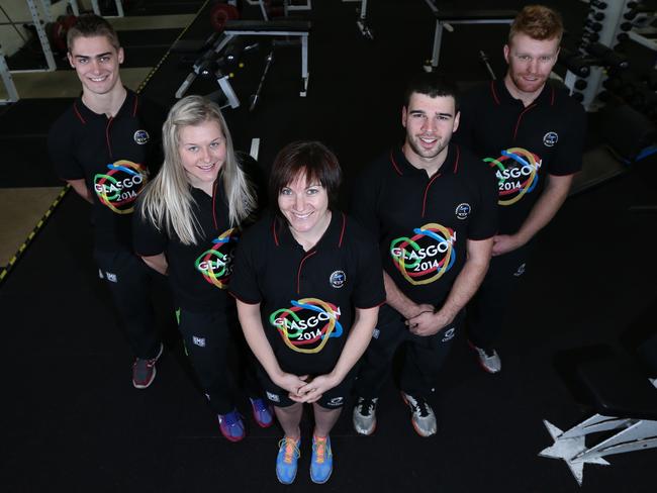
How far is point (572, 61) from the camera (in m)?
4.203
